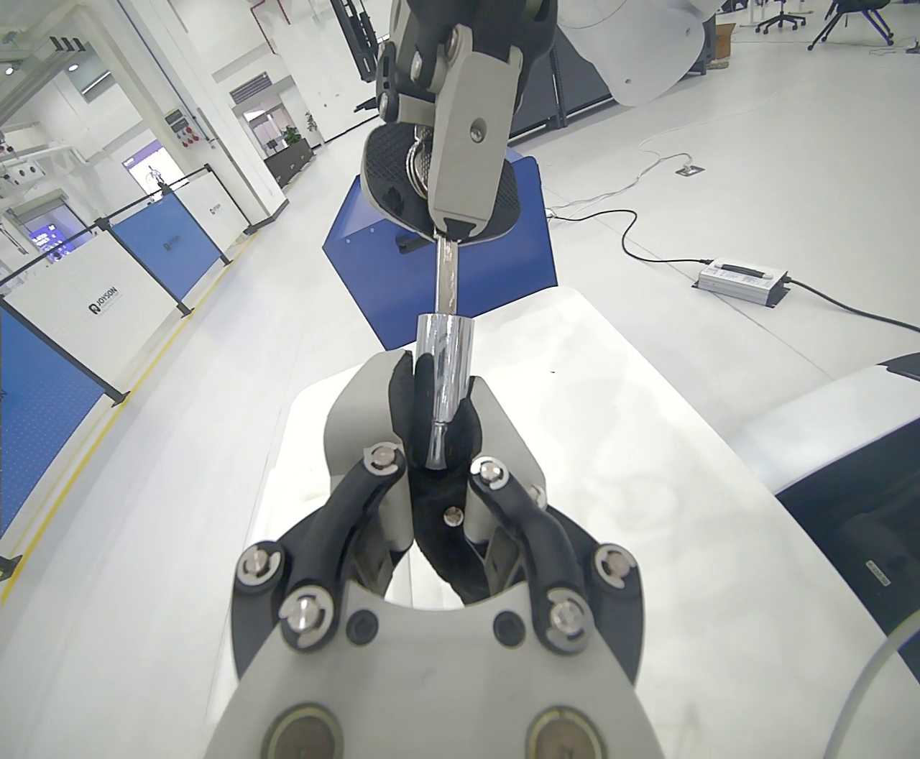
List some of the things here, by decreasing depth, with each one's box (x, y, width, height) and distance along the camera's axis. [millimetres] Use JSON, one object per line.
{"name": "white partition panel", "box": [175, 172, 74, 81], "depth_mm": 4694}
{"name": "blue partition panel", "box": [113, 193, 107, 105], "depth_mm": 3814}
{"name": "cardboard box", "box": [714, 23, 21, 37], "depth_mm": 3061}
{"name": "white partition panel", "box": [6, 234, 170, 148], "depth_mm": 2825}
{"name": "silver power adapter", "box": [693, 258, 95, 50], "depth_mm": 1180}
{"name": "blue partition panel", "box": [323, 155, 234, 194], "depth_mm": 688}

